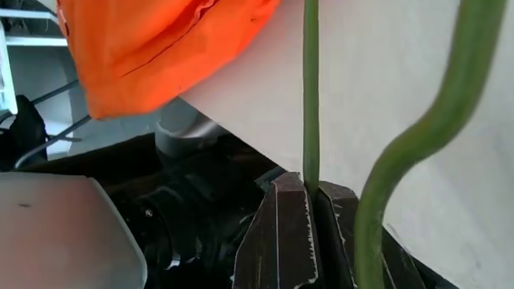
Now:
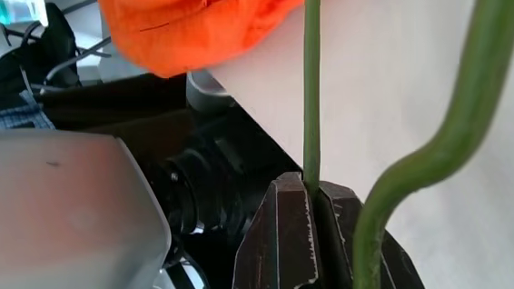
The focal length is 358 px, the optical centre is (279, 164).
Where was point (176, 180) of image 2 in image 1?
[151, 216]
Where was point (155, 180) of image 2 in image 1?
[129, 217]
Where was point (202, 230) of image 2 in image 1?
[178, 262]
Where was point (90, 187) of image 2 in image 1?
[63, 223]
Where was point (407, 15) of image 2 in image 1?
[326, 7]
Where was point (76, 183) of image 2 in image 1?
[49, 220]
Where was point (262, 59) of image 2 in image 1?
[217, 72]
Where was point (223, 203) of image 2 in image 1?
[199, 233]
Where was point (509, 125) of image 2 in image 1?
[418, 72]
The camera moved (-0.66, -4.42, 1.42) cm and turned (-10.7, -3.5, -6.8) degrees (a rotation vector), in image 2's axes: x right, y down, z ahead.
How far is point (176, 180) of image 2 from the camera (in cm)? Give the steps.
Same point in image 1: (151, 216)
Lens distortion: small
With the camera's turn undone = (151, 216) rotated by (10.7, 3.5, 6.8) degrees = (175, 135)
Parallax in y = 135 - 180 = -45 px
Pixels from centre = 135 - 164 = -29 px
Depth = (focal length · move down - pixels from centre · move ahead) / parallax = (358 · (-4.42) - (-29) · 1.42) / (-45) = (-1582.36 - (-41.18)) / (-45) = -1541.18 / (-45) = 34.2 cm
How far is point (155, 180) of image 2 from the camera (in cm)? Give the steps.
Same point in image 1: (129, 217)
Lens distortion: small
With the camera's turn undone = (129, 217) rotated by (10.7, 3.5, 6.8) degrees = (154, 133)
Parallax in y = 133 - 180 = -47 px
Pixels from centre = 133 - 164 = -31 px
Depth = (focal length · move down - pixels from centre · move ahead) / parallax = (358 · (-4.42) - (-31) · 1.42) / (-47) = (-1582.36 - (-44.02)) / (-47) = -1538.34 / (-47) = 32.7 cm
